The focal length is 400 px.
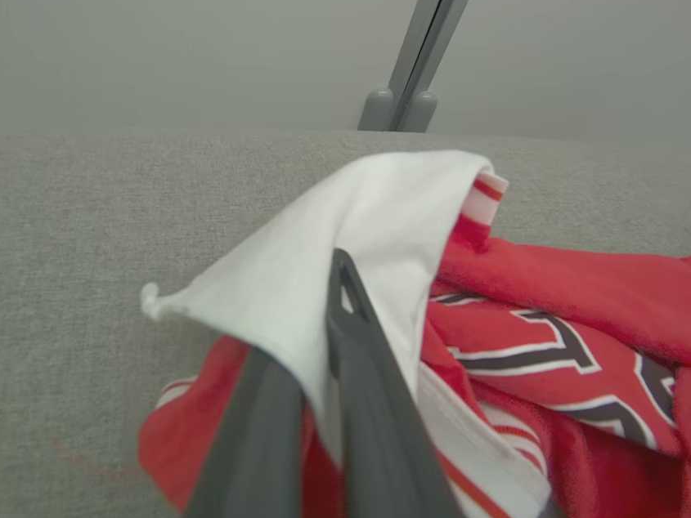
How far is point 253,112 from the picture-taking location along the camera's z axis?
0.552m

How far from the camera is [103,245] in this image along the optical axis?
183 millimetres

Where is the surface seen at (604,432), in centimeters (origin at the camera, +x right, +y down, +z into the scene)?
(8.9, 6.0, 14.2)

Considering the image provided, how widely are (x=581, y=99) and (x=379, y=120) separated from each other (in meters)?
0.343

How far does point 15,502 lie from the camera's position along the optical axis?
119 millimetres

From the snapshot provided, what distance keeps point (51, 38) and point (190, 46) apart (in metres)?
0.154

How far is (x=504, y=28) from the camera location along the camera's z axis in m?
0.522

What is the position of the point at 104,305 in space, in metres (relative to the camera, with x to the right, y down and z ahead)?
(-0.101, 0.019, 0.164)

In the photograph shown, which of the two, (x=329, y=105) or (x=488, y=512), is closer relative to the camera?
(x=488, y=512)

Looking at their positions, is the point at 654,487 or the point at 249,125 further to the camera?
the point at 249,125

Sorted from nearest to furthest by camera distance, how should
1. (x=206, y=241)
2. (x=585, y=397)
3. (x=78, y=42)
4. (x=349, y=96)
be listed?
1. (x=585, y=397)
2. (x=206, y=241)
3. (x=78, y=42)
4. (x=349, y=96)

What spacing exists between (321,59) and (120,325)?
1.502 feet

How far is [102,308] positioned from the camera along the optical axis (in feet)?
0.536

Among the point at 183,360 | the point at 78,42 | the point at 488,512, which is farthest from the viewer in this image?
the point at 78,42

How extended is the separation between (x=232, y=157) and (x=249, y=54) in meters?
0.307

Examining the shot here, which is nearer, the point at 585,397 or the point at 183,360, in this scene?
the point at 585,397

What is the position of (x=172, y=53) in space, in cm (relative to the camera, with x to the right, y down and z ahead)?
(-21.0, -25.1, 46.2)

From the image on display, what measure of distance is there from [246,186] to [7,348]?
0.133 metres

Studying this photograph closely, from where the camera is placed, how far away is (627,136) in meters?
0.740

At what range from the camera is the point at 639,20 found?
54.6 centimetres

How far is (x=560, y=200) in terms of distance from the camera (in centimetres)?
27.9

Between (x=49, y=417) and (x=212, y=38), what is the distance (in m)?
0.459

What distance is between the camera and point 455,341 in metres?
0.143
